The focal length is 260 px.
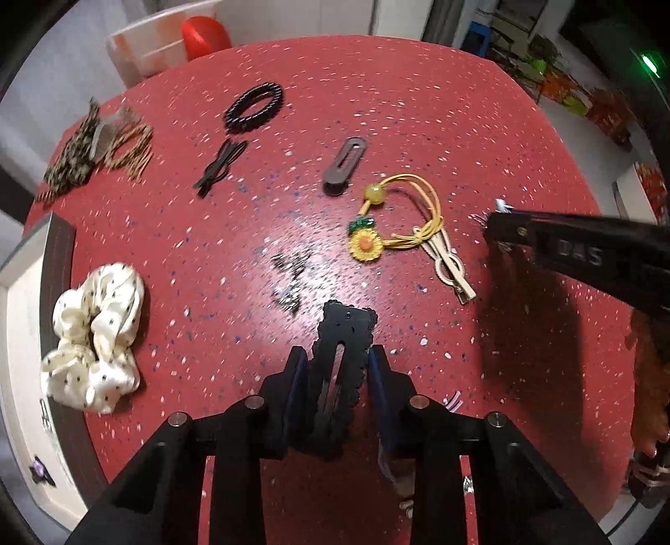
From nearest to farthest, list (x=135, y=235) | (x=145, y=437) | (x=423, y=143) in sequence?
(x=145, y=437) < (x=135, y=235) < (x=423, y=143)

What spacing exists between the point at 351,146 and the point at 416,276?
0.10 meters

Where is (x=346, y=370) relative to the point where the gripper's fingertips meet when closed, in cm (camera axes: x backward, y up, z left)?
(0.9, -0.7, -0.5)

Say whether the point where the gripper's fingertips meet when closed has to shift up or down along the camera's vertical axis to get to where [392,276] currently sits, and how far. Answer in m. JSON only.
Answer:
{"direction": "up", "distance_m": 0.040}

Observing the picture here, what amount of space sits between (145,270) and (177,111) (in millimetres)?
174

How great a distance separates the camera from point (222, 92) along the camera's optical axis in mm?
187

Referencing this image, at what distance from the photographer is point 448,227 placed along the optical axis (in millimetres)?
157

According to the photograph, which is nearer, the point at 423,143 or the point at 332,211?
the point at 332,211

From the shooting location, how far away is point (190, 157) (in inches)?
6.36

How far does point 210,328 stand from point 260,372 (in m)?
0.04

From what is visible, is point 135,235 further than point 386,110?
No

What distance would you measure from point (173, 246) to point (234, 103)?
133 mm

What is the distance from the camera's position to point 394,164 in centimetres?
16.7

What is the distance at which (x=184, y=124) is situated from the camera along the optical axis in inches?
6.82

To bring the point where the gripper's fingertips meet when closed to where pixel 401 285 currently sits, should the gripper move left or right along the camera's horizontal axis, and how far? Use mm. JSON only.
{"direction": "right", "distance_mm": 37}

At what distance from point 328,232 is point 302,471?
0.456 feet

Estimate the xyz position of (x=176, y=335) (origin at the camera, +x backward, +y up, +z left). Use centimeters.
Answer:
(-12.9, -2.9, 9.5)

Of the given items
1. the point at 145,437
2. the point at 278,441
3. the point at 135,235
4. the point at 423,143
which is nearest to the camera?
the point at 278,441

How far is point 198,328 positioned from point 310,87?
0.22m

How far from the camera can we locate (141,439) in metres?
0.11

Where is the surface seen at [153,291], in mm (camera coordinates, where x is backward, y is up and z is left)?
(-134, -4, 117)

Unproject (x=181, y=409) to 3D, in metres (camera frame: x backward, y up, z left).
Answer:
(-0.118, -0.072, 0.090)

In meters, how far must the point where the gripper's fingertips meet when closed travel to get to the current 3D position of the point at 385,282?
0.05

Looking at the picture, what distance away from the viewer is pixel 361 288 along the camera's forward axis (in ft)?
0.47

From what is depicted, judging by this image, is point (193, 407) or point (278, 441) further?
point (193, 407)

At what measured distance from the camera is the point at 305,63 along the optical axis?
0.20m

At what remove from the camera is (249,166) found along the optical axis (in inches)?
6.32
